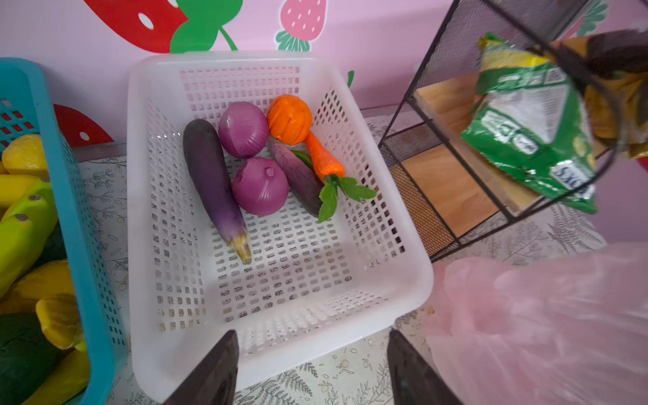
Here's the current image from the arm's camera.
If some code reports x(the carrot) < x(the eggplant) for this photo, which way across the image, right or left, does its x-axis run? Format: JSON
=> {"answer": "left"}
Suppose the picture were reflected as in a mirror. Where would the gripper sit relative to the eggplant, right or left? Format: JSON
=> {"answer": "left"}
